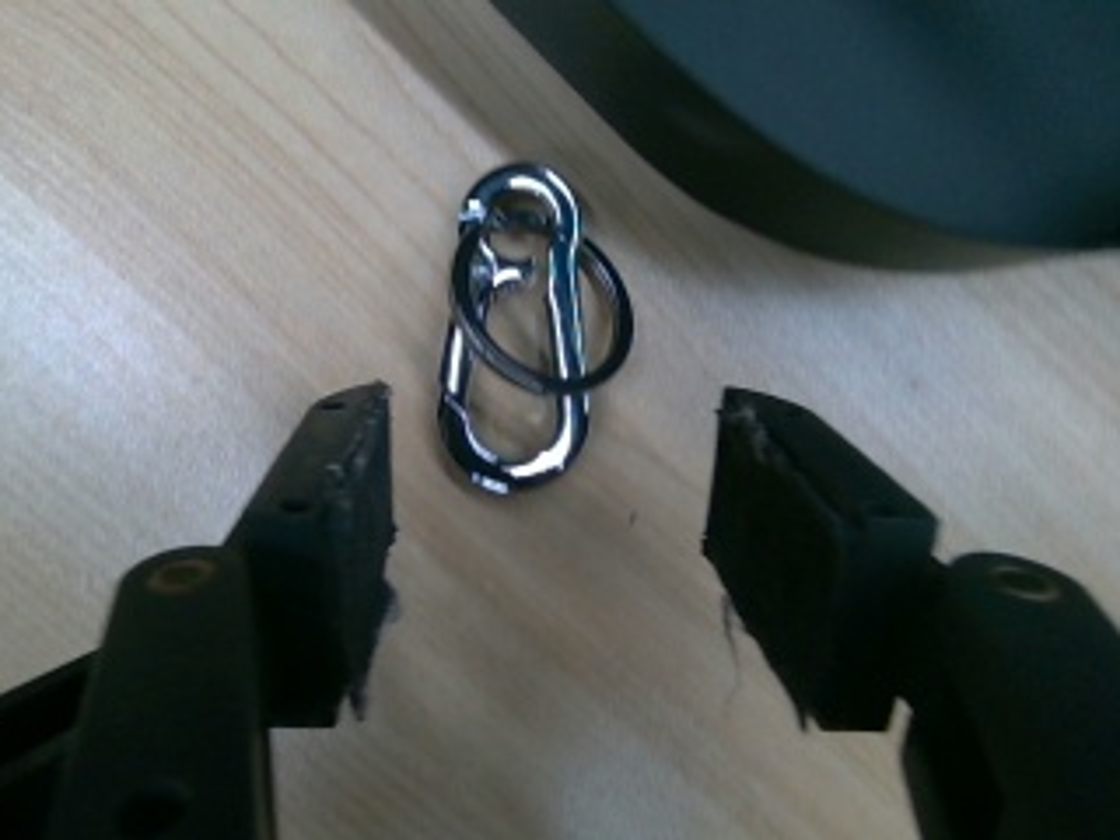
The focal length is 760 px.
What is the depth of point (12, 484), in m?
0.119
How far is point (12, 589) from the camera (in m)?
0.121
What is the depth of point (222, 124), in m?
0.117
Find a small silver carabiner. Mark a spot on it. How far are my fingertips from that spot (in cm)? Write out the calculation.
Where the fingertips would meet: at (552, 464), depth ≈ 11.2 cm
Small silver carabiner: at (484, 271), depth ≈ 11.9 cm
Ahead = object depth − fingertip depth = 11.9 − 11.2 = 0.7 cm
Right of the fingertips ≈ -1.0 cm
Down from the fingertips ≈ -3.0 cm
Total distance = √(ahead² + right² + down²) = √(0.7² + (-1.0)² + (-3.0)²) = 3.2 cm
